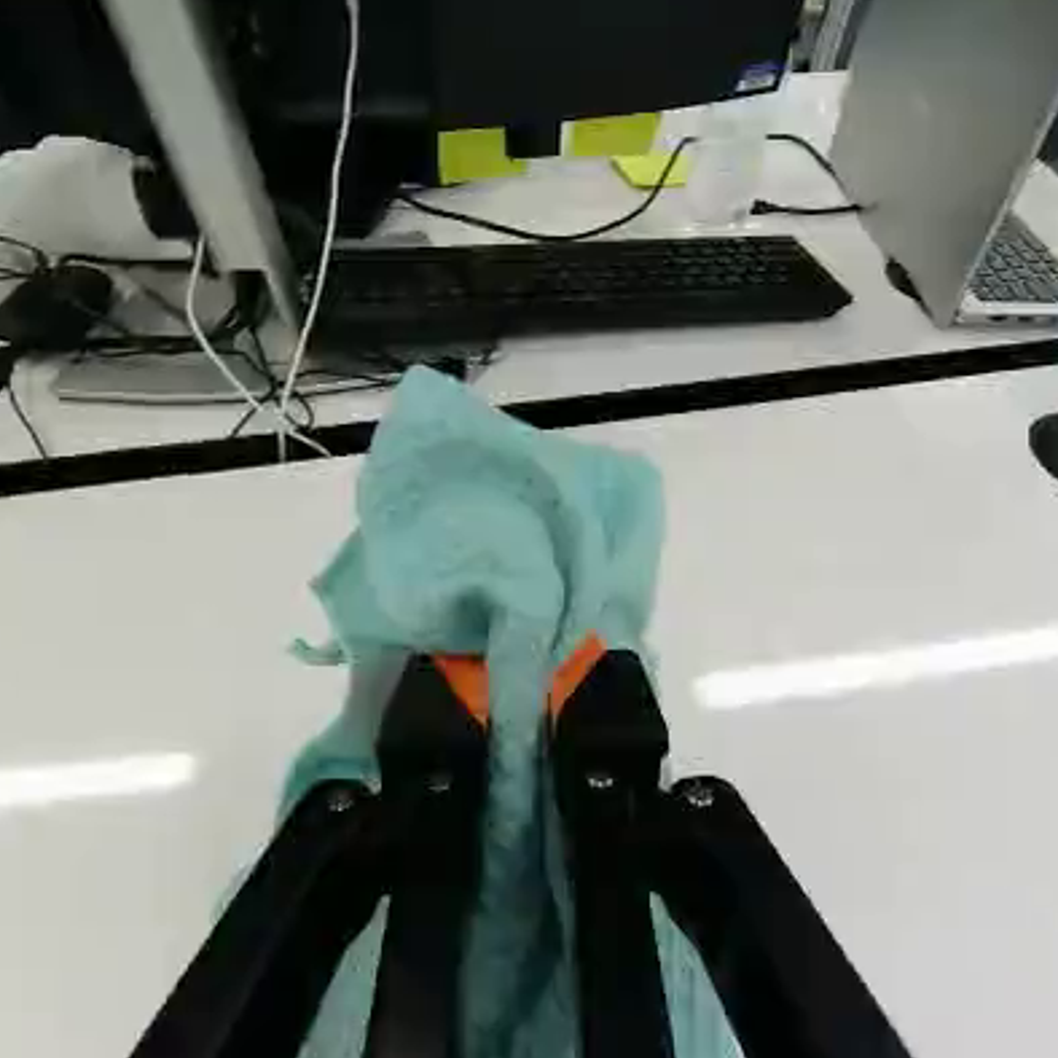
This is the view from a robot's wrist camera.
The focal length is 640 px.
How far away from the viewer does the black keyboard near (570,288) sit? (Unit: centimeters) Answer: It's 51.6 cm away.
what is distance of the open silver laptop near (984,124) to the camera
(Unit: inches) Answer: Roughly 18.1 in from the viewpoint.
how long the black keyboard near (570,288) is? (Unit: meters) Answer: Looks like 0.418 m.
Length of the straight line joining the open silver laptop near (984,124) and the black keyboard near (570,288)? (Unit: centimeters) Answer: Approximately 31.9 cm.
